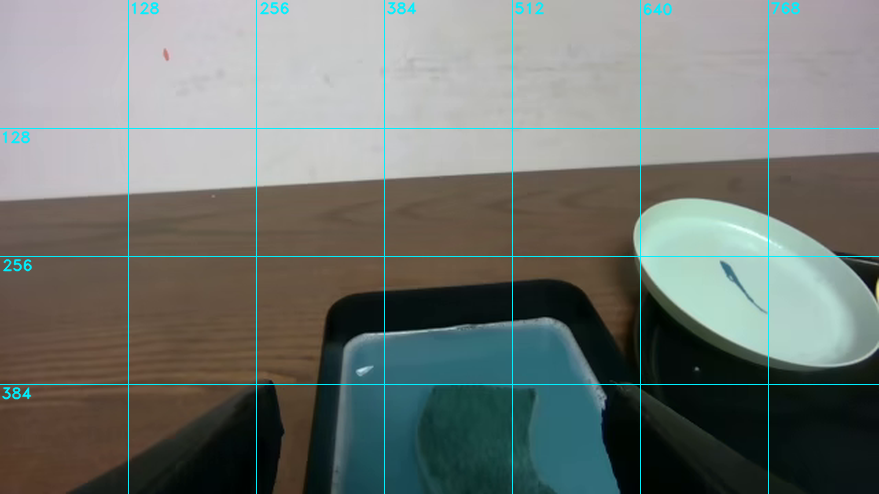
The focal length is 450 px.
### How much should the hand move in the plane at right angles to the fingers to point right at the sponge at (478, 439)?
Right 2.0 cm, down 12.8 cm

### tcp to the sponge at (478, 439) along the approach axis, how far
10.0 cm

